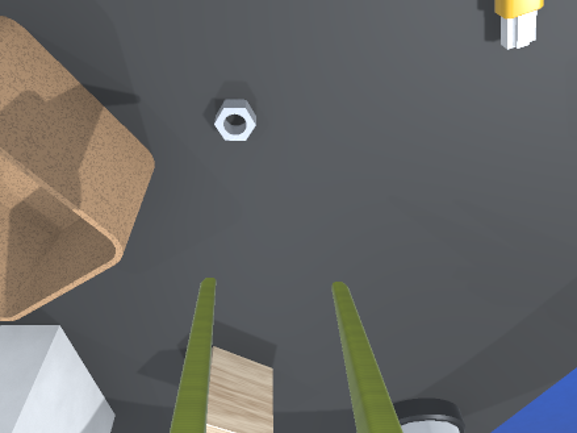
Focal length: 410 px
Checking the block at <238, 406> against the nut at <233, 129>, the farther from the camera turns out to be the block.
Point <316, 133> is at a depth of 9.1 inches.
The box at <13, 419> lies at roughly 11.1 inches from the camera.
